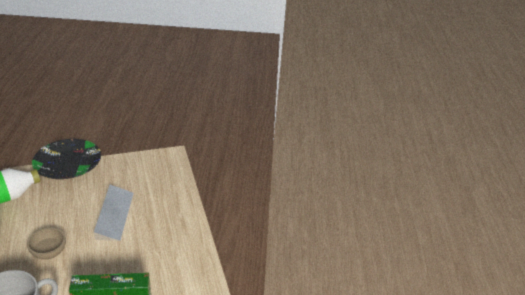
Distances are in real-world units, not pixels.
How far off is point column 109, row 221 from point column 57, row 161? approx. 259 mm
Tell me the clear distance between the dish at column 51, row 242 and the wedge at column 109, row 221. approx. 53 mm
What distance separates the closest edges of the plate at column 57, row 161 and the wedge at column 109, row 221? approx. 73 mm
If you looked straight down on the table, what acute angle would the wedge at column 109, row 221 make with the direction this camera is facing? approx. 3 degrees
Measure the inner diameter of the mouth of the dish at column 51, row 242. approx. 64 mm
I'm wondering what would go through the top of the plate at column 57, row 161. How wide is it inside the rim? approx. 147 mm
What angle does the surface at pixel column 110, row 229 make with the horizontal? approx. 23 degrees
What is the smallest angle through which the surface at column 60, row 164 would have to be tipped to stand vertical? approx. 90 degrees
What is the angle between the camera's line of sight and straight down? approx. 54 degrees
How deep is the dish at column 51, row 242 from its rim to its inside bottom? approx. 20 mm
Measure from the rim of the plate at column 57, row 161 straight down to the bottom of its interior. approx. 14 mm
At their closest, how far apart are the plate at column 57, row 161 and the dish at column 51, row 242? approx. 156 mm
